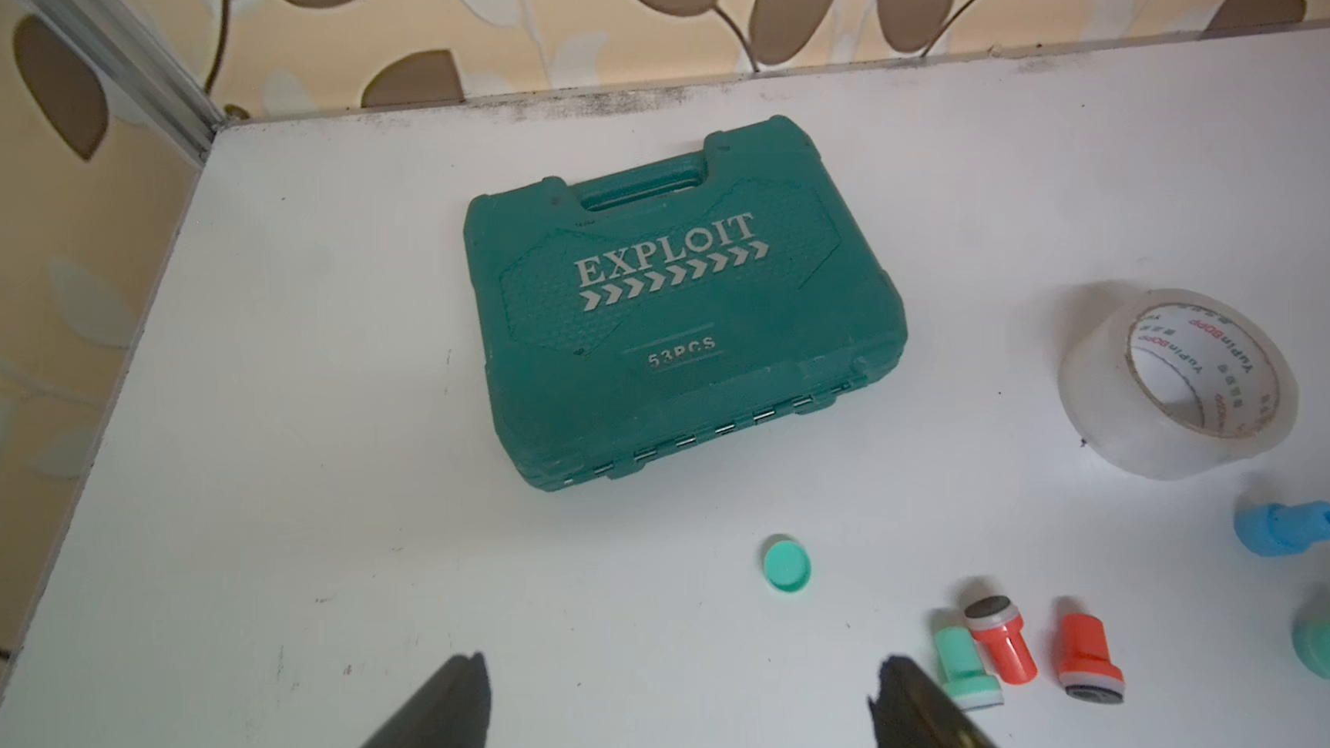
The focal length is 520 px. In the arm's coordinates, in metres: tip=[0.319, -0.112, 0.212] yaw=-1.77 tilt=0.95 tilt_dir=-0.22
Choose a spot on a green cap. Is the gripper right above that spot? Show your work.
Green cap: pixel (789, 565)
Spot straight below the gripper: (676, 680)
Error right in the image ≈ 0.065 m
Error up in the image ≈ 0.054 m
Image right, in the arm's axes = (cos(yaw), sin(yaw)) = (cos(-1.77), sin(-1.77)) = (-0.198, -0.980)
Image up, in the arm's axes = (-sin(yaw), cos(yaw)) = (0.980, -0.198)
Move = error right × image right + error up × image up = 0.065 × (-0.198, -0.980) + 0.054 × (0.980, -0.198) = (0.040, -0.074) m
New position = tip + move = (0.319, -0.112) + (0.040, -0.074) = (0.359, -0.186) m
Distance to move = √(0.040² + (-0.074)²) = 0.084 m
Lined up (within 0.02 m)? 0.084 ≥ 0.02, so no
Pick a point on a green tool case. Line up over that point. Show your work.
Green tool case: pixel (682, 315)
Spot straight below the gripper: (676, 680)
Error right in the image ≈ 0.004 m
Error up in the image ≈ 0.177 m
Image right, in the arm's axes = (cos(yaw), sin(yaw)) = (cos(-1.77), sin(-1.77)) = (-0.198, -0.980)
Image up, in the arm's axes = (-sin(yaw), cos(yaw)) = (0.980, -0.198)
Move = error right × image right + error up × image up = 0.004 × (-0.198, -0.980) + 0.177 × (0.980, -0.198) = (0.173, -0.039) m
New position = tip + move = (0.319, -0.112) + (0.173, -0.039) = (0.492, -0.151) m
Distance to move = √(0.173² + (-0.039)²) = 0.177 m
Lined up before the move (within 0.02 m)? 0.177 ≥ 0.02, so no
